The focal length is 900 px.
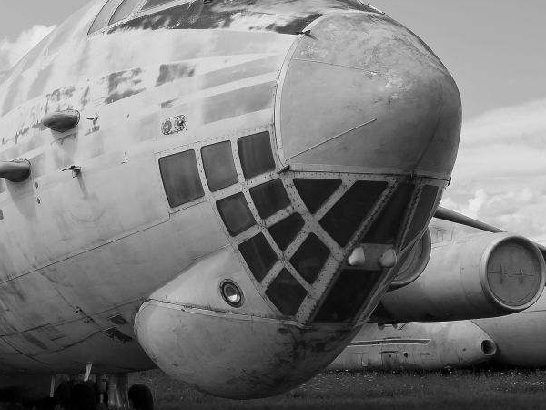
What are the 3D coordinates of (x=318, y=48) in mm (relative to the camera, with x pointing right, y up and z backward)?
(233, 820, -4755)

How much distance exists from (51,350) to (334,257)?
3007mm

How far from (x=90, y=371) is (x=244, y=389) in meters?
2.01

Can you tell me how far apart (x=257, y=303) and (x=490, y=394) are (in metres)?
12.9

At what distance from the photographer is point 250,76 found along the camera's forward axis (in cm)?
484

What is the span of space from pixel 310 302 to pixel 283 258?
30cm

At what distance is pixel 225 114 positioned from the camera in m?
4.88

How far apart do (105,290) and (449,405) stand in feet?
32.5

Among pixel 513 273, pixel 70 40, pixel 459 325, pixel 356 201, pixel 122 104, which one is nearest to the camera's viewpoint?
pixel 356 201

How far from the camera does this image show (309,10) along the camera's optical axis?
5121 mm

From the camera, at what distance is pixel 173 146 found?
16.6ft

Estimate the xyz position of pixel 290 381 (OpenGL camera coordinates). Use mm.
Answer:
(98, -1019, -5255)

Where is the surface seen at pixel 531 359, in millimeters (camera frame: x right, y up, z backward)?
(5638, -3374, -20315)

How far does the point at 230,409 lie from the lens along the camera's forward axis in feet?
42.7

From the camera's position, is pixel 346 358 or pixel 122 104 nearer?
pixel 122 104

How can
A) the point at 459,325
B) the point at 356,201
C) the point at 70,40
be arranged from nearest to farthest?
the point at 356,201 → the point at 70,40 → the point at 459,325

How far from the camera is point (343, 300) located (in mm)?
4930

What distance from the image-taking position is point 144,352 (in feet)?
19.8

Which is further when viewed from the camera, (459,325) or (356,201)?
(459,325)

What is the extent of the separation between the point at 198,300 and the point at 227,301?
19 centimetres

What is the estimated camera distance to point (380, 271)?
16.1ft

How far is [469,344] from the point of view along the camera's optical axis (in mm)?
20342

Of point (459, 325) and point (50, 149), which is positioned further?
point (459, 325)
